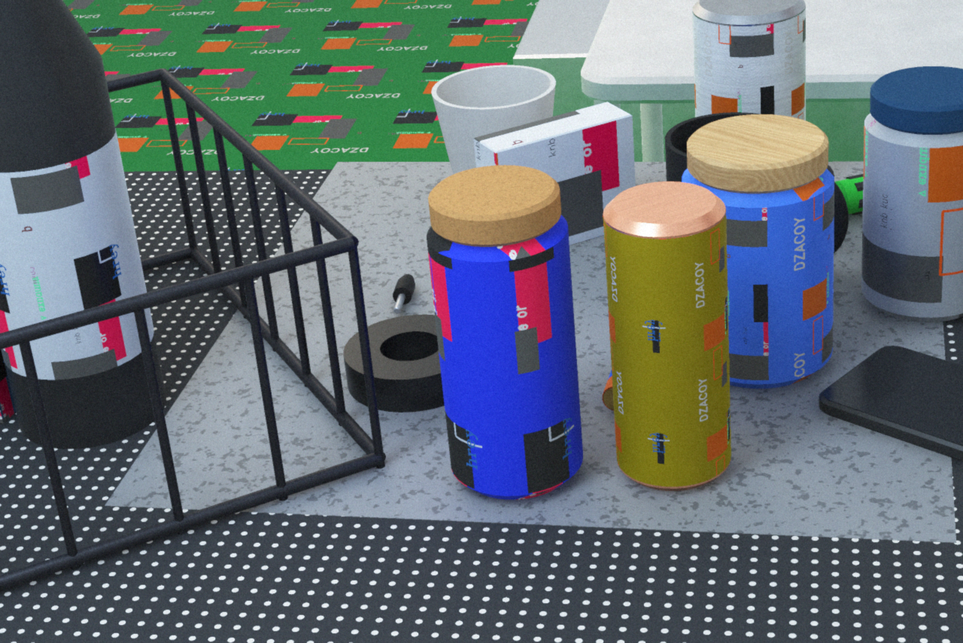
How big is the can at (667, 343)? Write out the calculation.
True span ≈ 14.0 cm
Edge pixels: (664, 181), (670, 490)
Apparent span = sqrt((670 - 664)^2 + (490 - 181)^2) = 309 px
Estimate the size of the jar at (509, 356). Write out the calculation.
True span ≈ 15.1 cm
Edge pixels: (490, 165), (523, 498)
Apparent span = sqrt((523 - 490)^2 + (498 - 165)^2) = 335 px
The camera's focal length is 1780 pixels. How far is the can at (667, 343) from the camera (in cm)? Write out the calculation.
Distance from the camera = focal length * true span / apparent span = 1780 * 14.0 / 309 = 80.6 cm
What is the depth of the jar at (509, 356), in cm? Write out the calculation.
Distance from the camera = focal length * true span / apparent span = 1780 * 15.1 / 335 = 80.2 cm
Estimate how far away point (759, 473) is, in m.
0.818
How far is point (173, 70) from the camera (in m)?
3.446
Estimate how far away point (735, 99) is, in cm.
104.1
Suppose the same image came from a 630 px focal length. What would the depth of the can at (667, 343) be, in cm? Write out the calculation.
Distance from the camera = focal length * true span / apparent span = 630 * 14.0 / 309 = 28.5 cm
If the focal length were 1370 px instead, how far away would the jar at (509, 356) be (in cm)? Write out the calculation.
Distance from the camera = focal length * true span / apparent span = 1370 * 15.1 / 335 = 61.8 cm
